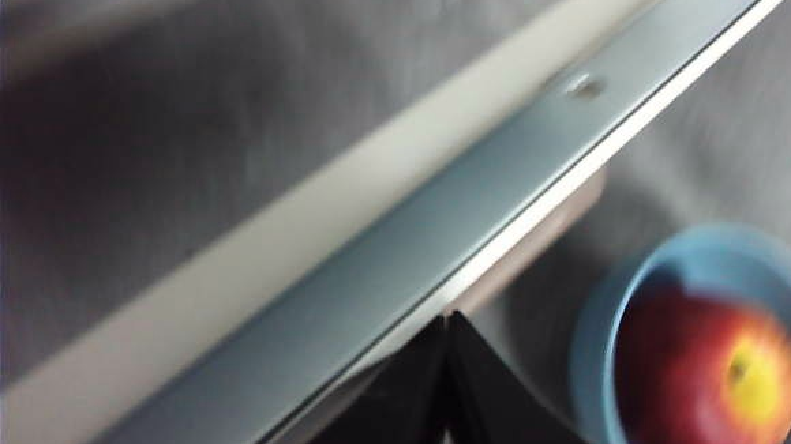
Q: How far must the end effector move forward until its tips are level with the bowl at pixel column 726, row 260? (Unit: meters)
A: 0.137 meters
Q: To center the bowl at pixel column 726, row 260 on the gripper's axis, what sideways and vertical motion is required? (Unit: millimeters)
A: right: 121 millimeters, down: 58 millimeters
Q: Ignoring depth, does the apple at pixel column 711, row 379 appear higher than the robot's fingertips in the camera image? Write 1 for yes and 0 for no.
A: 0
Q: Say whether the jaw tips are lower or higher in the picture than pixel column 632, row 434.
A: higher
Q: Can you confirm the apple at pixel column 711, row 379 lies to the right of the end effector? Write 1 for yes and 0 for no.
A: 1
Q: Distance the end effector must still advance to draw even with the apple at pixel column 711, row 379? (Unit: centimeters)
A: 8.4 centimeters
